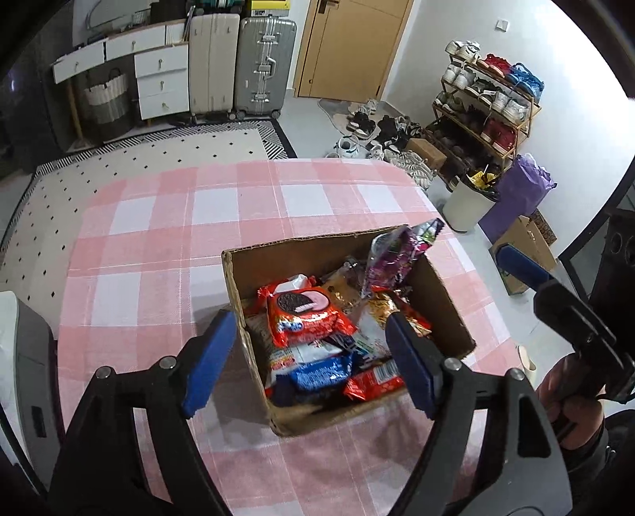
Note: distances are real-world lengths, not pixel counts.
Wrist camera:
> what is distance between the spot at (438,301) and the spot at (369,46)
roughly 9.1 ft
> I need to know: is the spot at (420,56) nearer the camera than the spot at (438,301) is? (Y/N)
N
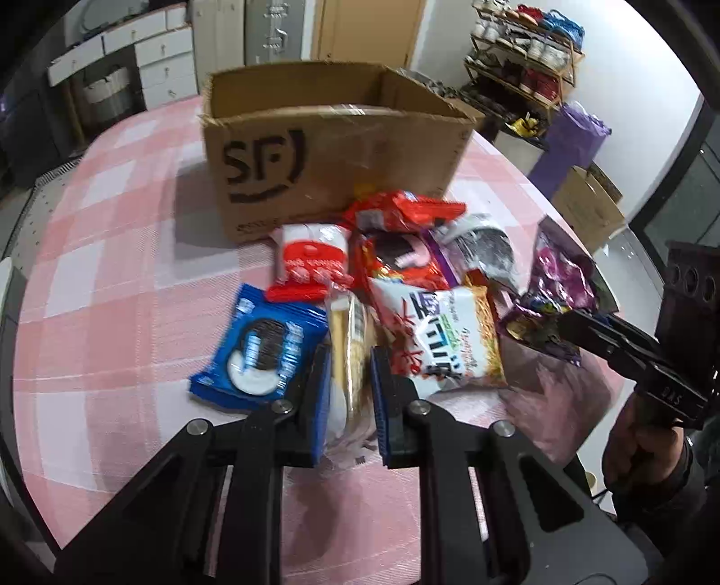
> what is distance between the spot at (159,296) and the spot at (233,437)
roughly 0.6 ft
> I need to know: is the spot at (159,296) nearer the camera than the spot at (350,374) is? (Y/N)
N
